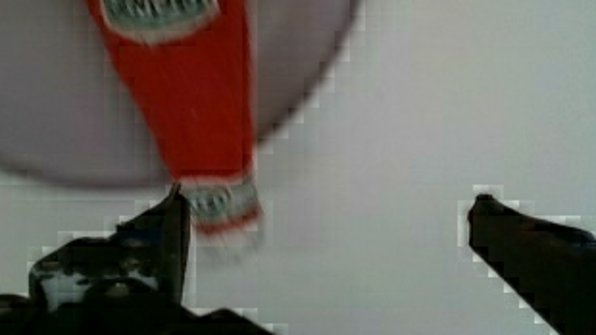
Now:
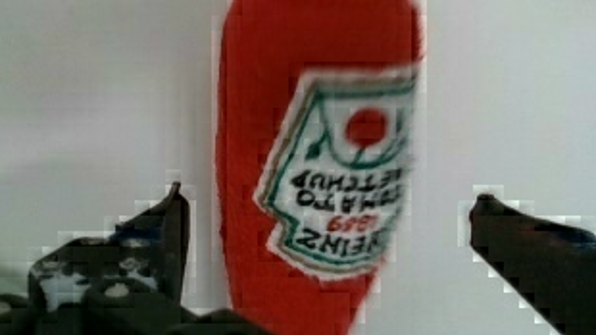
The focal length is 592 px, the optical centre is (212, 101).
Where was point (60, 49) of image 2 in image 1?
out of view
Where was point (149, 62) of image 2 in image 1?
out of view
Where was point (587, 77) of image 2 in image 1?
out of view
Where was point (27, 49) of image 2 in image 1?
out of view
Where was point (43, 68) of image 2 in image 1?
out of view
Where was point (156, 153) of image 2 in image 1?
out of view
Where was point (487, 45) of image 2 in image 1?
out of view
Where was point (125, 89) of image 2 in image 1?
out of view
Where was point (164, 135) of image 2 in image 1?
out of view
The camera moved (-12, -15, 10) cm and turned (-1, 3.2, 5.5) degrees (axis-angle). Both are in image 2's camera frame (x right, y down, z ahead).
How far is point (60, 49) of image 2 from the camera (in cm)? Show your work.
Same point in image 1: out of view, so can't triangulate
Estimated depth ≈ 21.0 cm
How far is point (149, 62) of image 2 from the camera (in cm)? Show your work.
Same point in image 1: out of view, so can't triangulate
Estimated depth ≈ 21.2 cm
